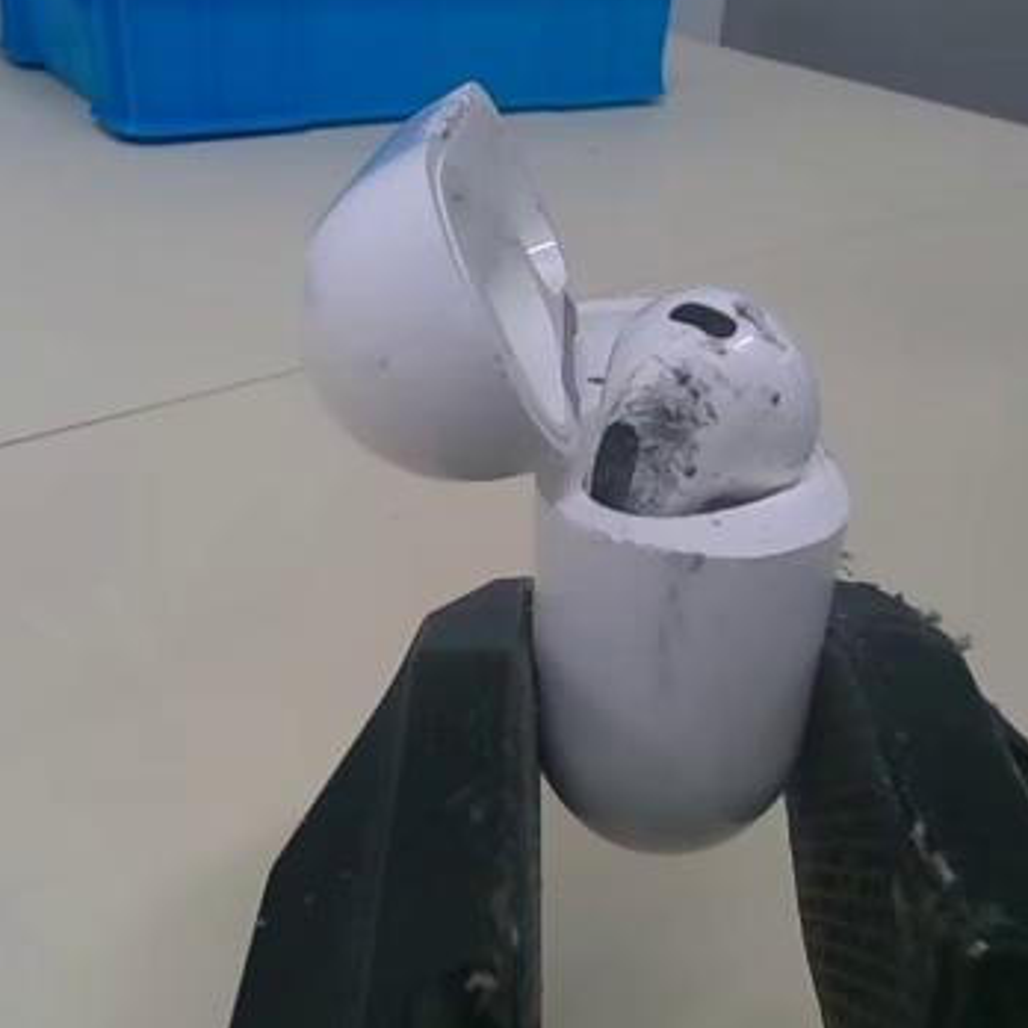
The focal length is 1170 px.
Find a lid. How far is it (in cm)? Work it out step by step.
Location: (435, 305)
Endpoints: (365, 166), (515, 475)
Apparent size = √((515 - 365)² + (475 - 166)²) = 343 px
True size ≈ 2.1 cm
Distance = focal length × true size / apparent size = 1170 × 2.1 / 343 = 7.2 cm
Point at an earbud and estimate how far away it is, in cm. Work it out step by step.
Location: (704, 423)
Endpoints: (703, 290), (703, 509)
Apparent size = 509 - 290 = 219 px
True size ≈ 1.4 cm
Distance = focal length × true size / apparent size = 1170 × 1.4 / 219 = 7.5 cm
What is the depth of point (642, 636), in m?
0.071
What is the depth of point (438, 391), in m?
0.068
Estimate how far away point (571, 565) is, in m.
0.072
